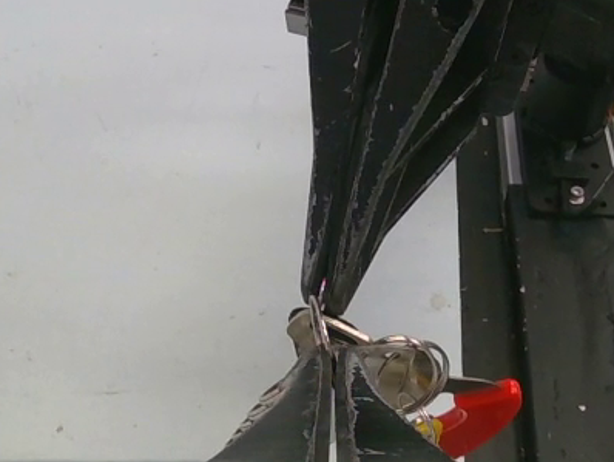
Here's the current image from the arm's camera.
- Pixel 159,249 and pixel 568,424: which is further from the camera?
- The farther one is pixel 159,249.
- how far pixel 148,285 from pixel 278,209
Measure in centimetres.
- Straight line: 11.3 cm.
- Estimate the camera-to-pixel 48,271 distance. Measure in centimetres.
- Somewhere near 44.7 cm.
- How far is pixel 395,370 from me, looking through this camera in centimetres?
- About 15.6 cm.
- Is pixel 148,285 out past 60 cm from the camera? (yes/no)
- No
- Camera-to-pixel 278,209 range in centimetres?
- It's about 47.3 cm away.
